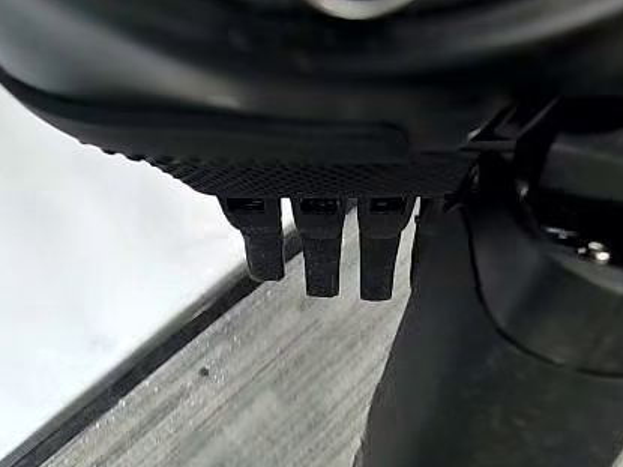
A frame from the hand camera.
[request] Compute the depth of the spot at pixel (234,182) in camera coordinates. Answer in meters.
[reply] 0.084 meters
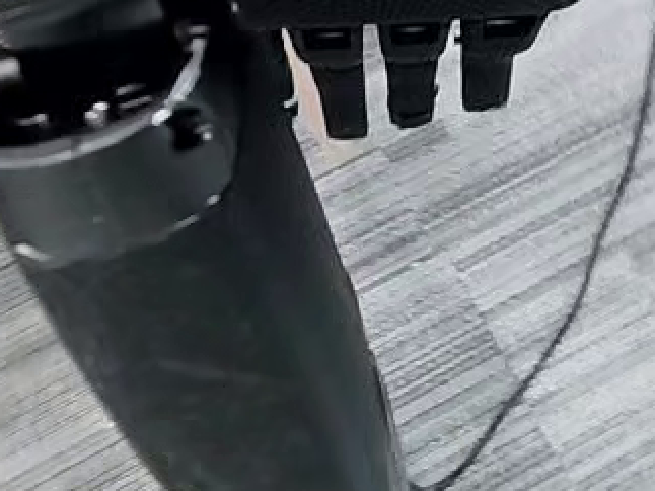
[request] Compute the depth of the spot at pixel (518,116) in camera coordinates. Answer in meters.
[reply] 0.560 meters
